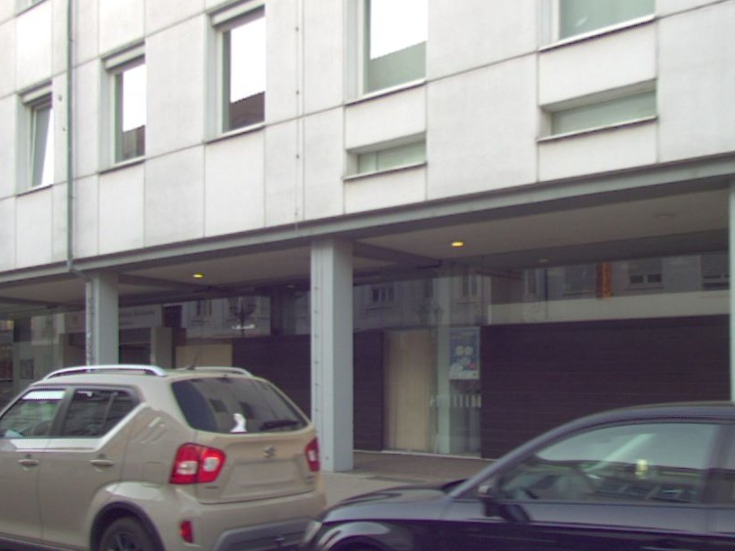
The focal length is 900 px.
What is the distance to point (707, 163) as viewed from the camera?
9.78 metres

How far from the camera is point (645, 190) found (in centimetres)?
1057

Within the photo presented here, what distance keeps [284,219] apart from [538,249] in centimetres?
407

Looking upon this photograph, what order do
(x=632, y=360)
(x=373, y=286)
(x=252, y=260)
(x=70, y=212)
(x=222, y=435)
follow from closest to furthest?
(x=222, y=435)
(x=632, y=360)
(x=252, y=260)
(x=70, y=212)
(x=373, y=286)

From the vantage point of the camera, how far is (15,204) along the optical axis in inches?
759

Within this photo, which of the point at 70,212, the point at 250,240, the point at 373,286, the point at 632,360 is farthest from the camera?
the point at 373,286

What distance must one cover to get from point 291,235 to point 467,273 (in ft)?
12.9

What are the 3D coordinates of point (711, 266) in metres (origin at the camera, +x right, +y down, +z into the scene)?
(6.24, -0.15, 16.46)

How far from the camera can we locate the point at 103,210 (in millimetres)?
17081

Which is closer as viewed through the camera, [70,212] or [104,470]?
[104,470]

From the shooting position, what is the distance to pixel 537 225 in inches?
491

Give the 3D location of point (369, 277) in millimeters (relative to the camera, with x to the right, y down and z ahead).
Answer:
(45, 66, 17675)

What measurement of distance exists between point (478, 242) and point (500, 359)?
202 cm

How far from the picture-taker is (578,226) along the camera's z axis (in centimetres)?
1252

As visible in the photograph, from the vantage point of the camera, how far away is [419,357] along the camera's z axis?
16.1m

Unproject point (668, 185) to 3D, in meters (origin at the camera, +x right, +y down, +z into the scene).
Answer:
(3.38, -0.96, 10.26)

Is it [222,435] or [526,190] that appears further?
[526,190]

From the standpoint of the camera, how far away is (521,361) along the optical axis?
568 inches

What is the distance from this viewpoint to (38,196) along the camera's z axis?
18.7 metres

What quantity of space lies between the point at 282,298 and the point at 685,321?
8.93 metres

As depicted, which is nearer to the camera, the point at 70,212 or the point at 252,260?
the point at 252,260

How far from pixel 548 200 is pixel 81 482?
6.92 meters

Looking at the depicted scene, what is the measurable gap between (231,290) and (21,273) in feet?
14.6
